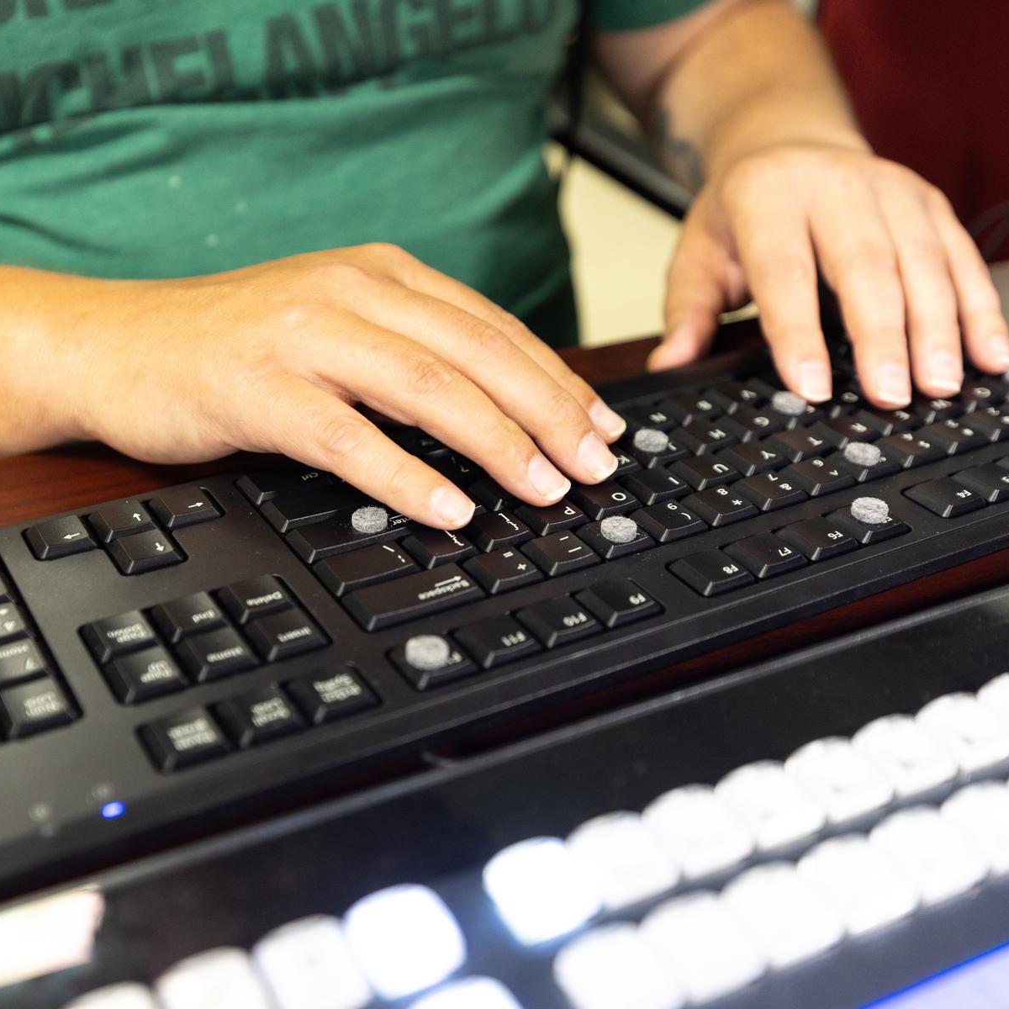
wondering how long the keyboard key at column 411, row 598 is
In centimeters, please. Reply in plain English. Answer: Judging from the image, the keyboard key at column 411, row 598 is about 3.3 centimetres long.
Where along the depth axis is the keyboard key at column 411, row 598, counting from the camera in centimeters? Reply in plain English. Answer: The keyboard key at column 411, row 598 lies at roughly 42.3 centimetres from the camera.
